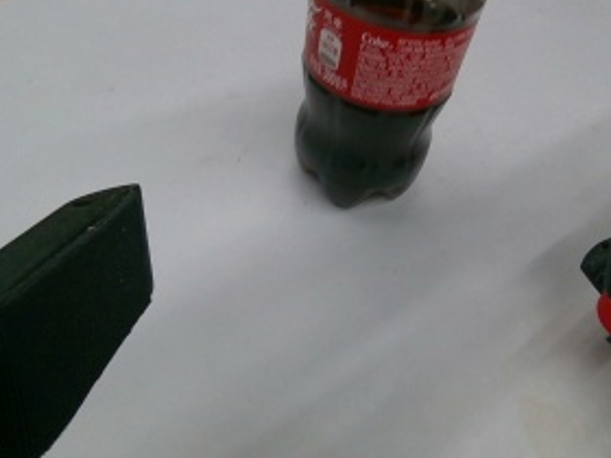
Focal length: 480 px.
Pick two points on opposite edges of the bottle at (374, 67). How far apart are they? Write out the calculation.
Real size ≈ 5.5 cm
Edges: (305, 61), (455, 75)
Size in the image = √((455 − 305)² + (75 − 61)²) = 151 px
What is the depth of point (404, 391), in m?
0.175
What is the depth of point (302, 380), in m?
0.172
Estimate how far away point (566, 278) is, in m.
0.218
